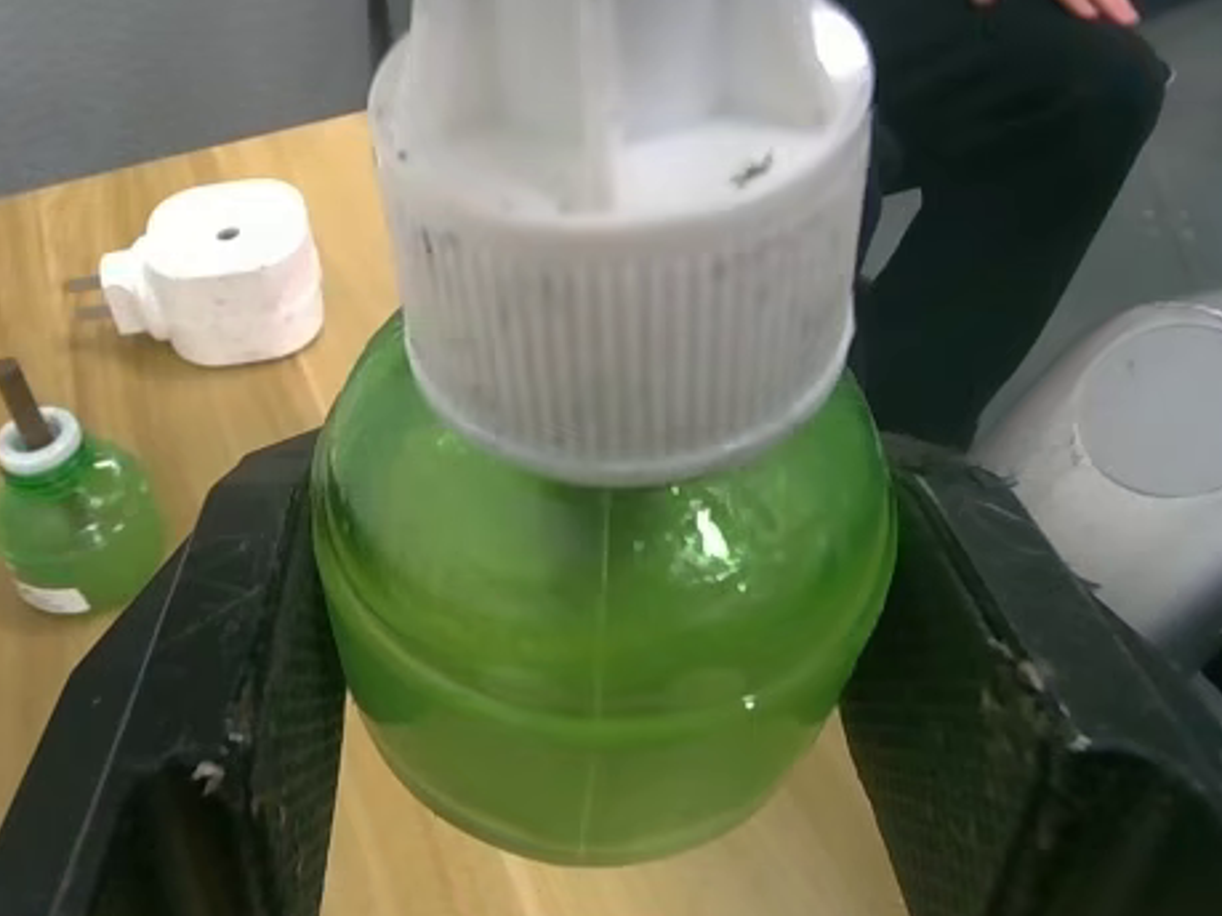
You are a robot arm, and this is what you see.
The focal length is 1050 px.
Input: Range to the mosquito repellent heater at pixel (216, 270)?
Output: Somewhere near 350 mm.
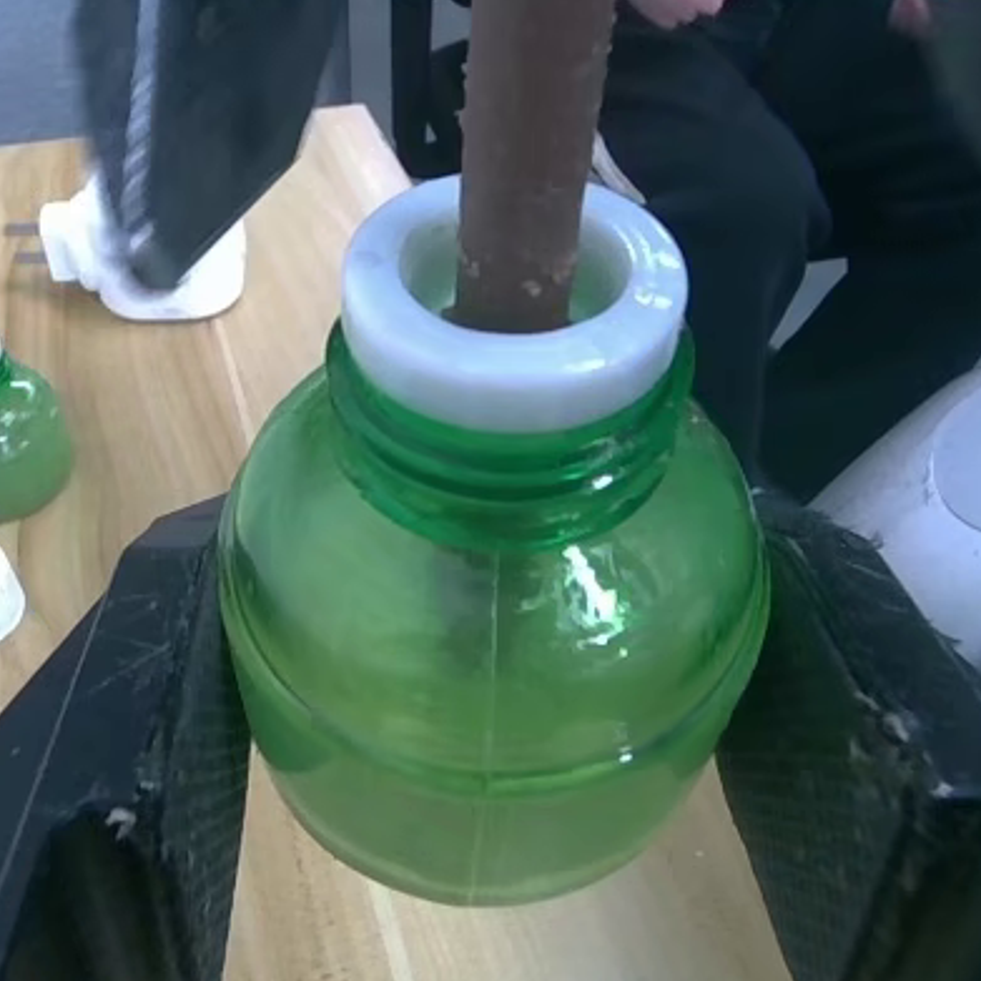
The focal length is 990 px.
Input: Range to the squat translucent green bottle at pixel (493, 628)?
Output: Somewhere near 63 mm.
